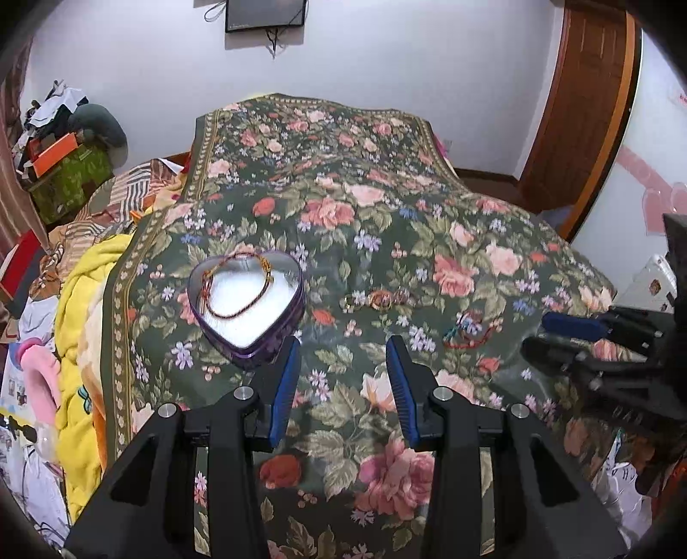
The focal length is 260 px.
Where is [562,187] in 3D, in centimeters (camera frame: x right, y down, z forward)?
(161.1, -66.2, 137.4)

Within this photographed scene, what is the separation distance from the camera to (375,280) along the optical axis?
26.5 cm

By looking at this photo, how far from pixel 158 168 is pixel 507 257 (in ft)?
3.478

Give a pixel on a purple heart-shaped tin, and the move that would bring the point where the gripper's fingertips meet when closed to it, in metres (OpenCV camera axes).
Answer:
(247, 301), offset (-0.079, -0.015, 0.074)

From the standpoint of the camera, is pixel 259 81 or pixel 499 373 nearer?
pixel 499 373

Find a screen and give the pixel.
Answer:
(266, 15)

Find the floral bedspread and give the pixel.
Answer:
(386,214)

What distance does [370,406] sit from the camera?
175 mm

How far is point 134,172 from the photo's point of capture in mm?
708

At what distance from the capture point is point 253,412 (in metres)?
0.071

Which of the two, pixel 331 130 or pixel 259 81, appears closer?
pixel 331 130

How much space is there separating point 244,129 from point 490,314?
0.656m

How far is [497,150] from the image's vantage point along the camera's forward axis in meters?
1.731

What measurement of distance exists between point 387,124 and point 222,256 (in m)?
0.723

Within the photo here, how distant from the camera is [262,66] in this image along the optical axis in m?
1.016

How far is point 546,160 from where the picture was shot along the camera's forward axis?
57.46 inches

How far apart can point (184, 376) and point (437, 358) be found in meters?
0.209

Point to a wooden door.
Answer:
[579,107]

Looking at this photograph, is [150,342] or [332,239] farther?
[332,239]

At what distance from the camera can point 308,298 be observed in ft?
0.804

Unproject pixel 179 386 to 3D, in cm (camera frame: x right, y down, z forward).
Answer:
(-12.9, 8.5, 16.3)

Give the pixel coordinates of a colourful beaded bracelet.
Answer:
[467,331]
